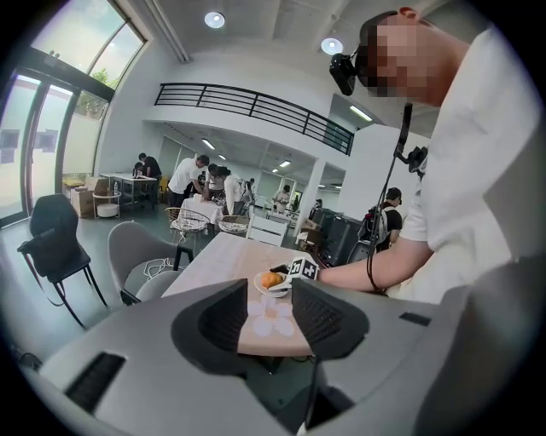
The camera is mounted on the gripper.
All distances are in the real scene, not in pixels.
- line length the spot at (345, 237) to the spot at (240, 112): 12.6 ft
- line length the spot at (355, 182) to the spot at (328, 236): 5.7 ft
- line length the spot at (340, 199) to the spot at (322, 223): 3.9 ft
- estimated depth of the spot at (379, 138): 7.6 ft
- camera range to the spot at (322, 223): 9.5 ft
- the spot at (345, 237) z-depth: 7.0 ft
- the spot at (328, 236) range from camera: 8.4 ft
